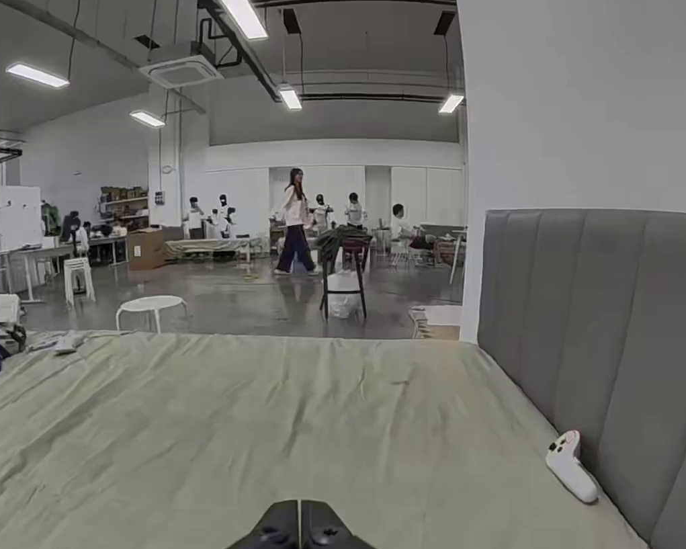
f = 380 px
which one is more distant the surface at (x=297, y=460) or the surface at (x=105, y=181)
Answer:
the surface at (x=105, y=181)
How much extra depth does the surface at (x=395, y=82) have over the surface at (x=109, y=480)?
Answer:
8.06 m
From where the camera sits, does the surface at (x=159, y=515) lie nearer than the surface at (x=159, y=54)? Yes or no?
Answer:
yes
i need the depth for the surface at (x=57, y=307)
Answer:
3.71 m
